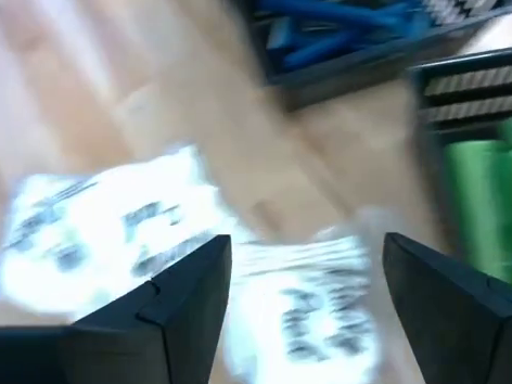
Would turning the camera right reduce the error in centring the black basket at (375, 64)?
A) yes B) no
Answer: A)
If the two vertical halves of the frame changed places, would the part of the black basket at (375, 64) be found to the right of the centre line?
A) no B) yes
Answer: A)
